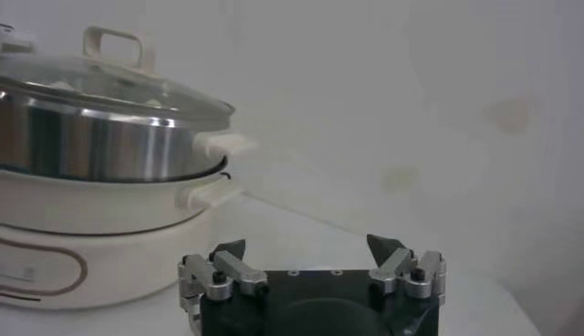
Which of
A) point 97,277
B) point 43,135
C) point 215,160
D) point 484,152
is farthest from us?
point 484,152

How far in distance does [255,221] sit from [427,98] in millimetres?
401

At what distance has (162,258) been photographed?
0.34m

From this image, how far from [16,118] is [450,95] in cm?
60.3

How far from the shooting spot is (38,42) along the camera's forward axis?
795 mm

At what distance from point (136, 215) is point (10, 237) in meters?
0.10

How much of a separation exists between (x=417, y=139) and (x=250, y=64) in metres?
0.39

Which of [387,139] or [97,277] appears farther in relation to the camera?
[387,139]

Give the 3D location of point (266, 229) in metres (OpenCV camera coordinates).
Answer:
(-0.052, 0.106, 0.572)

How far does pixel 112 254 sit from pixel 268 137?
0.43 meters

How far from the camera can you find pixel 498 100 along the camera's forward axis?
1.734 feet

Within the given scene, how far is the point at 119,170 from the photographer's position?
0.901 feet

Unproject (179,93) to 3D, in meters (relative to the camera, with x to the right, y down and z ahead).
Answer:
(-0.186, -0.129, 0.484)

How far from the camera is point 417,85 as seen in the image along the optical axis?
0.56m

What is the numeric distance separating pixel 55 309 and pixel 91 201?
0.426 feet

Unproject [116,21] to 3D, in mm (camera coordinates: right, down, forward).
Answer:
(-440, -375, 735)

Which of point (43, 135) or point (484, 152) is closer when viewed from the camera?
point (43, 135)

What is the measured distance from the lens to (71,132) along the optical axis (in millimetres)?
250

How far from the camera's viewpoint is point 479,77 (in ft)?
1.74

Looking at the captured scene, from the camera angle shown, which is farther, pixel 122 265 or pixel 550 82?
pixel 550 82

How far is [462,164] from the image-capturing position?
56.6 cm

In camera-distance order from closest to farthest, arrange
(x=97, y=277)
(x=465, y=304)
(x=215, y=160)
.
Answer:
1. (x=97, y=277)
2. (x=215, y=160)
3. (x=465, y=304)

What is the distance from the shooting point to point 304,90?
637 millimetres
